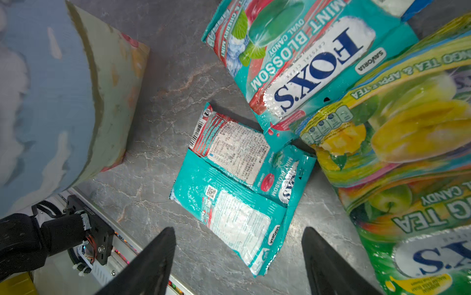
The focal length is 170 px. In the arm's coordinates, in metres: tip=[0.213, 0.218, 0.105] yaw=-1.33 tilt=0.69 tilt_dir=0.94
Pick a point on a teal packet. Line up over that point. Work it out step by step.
Teal packet: pixel (247, 217)
Going straight down, the gripper lands at: (273, 202)
Error right in the image ≈ -0.024 m
Error up in the image ≈ -0.015 m
Image right, in the arm's axes = (cos(yaw), sin(yaw)) = (cos(-1.33), sin(-1.33)) = (0.238, -0.971)
Image up, in the arm's axes = (-sin(yaw), cos(yaw)) = (0.971, 0.238)
Move = error right * image right + error up * image up = -0.024 * (0.238, -0.971) + (-0.015) * (0.971, 0.238) = (-0.020, 0.020) m
Goal = tip + move = (0.213, 0.218) + (-0.020, 0.020) = (0.193, 0.238) m
Distance to move = sqrt((-0.020)^2 + 0.020^2) = 0.028 m
Already lined up (within 0.02 m)? 0.028 >= 0.02, so no
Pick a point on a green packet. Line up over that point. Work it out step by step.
Green packet: pixel (390, 138)
Going straight down, the gripper lands at: (273, 202)
Error right in the image ≈ 0.083 m
Error up in the image ≈ 0.055 m
Image right, in the arm's axes = (cos(yaw), sin(yaw)) = (cos(-1.33), sin(-1.33)) = (0.238, -0.971)
Image up, in the arm's axes = (-sin(yaw), cos(yaw)) = (0.971, 0.238)
Move = error right * image right + error up * image up = 0.083 * (0.238, -0.971) + 0.055 * (0.971, 0.238) = (0.073, -0.068) m
Goal = tip + move = (0.213, 0.218) + (0.073, -0.068) = (0.286, 0.150) m
Distance to move = sqrt(0.073^2 + (-0.068)^2) = 0.100 m
Already lined up (within 0.02 m)? 0.100 >= 0.02, so no
